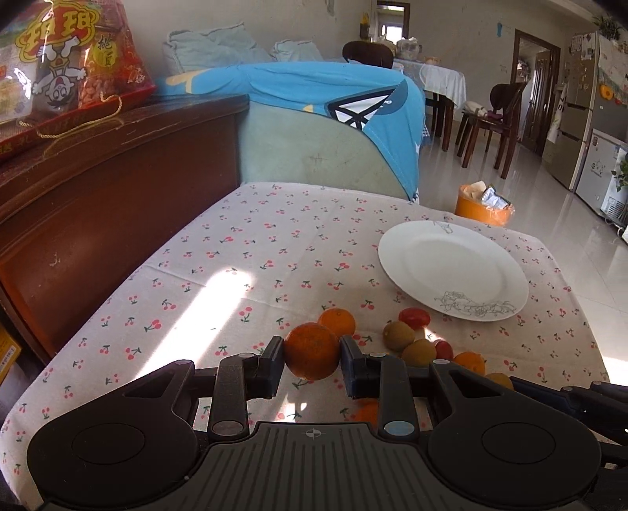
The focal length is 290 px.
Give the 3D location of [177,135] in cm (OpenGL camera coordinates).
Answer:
(-18.5, 18.3, -33.0)

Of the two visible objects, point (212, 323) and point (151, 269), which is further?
point (151, 269)

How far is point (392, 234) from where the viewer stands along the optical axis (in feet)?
1.269

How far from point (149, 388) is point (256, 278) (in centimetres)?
24.3

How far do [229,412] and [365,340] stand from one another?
205mm

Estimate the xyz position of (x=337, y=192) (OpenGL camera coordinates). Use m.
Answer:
(0.036, 0.140, -0.499)

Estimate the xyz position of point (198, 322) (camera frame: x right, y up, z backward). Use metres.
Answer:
(-0.112, -0.047, -0.261)

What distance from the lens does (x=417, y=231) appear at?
401 millimetres

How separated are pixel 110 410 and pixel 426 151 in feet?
8.325

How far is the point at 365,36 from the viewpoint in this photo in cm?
224.0

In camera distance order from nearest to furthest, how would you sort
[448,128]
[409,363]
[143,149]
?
1. [409,363]
2. [143,149]
3. [448,128]

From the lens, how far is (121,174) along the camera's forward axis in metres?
0.262

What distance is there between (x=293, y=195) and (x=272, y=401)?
0.370 metres

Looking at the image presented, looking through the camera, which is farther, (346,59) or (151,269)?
(346,59)

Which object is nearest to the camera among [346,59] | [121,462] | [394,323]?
[121,462]

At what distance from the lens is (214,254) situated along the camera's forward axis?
0.342 meters

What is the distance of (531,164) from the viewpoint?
8.784ft

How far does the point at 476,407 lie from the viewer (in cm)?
6.2

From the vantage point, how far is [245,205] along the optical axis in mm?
451

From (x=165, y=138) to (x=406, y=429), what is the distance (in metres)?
0.388

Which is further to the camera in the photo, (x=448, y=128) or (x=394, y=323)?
(x=448, y=128)

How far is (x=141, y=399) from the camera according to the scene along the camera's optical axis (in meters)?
0.065

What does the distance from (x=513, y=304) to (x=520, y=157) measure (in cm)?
380.1
